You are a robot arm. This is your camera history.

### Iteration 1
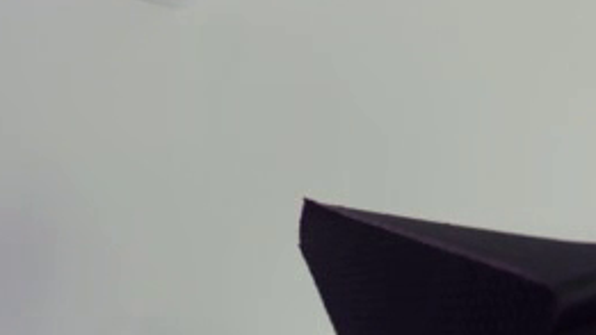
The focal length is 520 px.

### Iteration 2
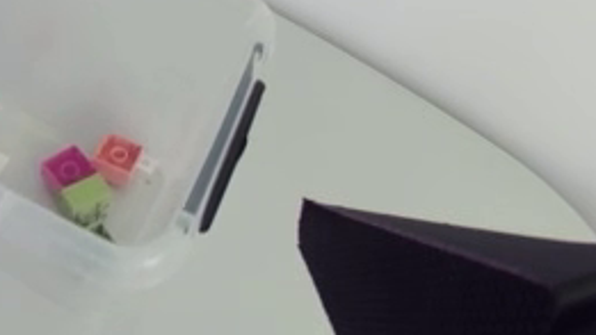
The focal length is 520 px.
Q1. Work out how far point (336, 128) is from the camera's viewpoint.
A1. 20.4 inches

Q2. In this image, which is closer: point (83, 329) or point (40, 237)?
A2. point (40, 237)

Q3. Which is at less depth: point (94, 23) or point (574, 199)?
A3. point (94, 23)

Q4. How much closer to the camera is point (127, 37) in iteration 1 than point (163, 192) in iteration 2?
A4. 3.5 inches

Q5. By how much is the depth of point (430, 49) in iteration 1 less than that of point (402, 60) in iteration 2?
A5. 9.0 inches

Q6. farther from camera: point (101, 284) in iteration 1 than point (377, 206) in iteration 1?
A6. no

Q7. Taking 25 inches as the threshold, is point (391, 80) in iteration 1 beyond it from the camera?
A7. no

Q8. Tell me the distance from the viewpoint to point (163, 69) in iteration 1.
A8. 12.3 inches

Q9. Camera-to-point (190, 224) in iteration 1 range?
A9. 11.2 inches

